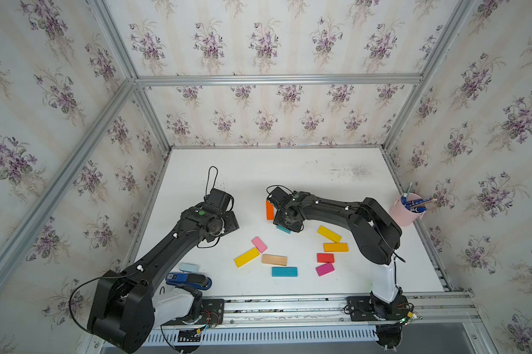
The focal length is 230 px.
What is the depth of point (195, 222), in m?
0.568
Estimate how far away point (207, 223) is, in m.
0.582
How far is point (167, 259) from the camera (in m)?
0.470
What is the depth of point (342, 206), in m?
0.573
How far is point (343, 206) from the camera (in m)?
0.563
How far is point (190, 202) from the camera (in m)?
0.661
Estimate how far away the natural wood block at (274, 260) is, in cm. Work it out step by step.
Physical size ≈ 9.4 cm
Edge pixels: (262, 258), (287, 261)
Apparent size = √((287 − 262)² + (261 − 258)²) = 25 px
Depth = focal length × physical size ÷ apparent size = 230 × 9.4 ÷ 25 = 86.5 cm
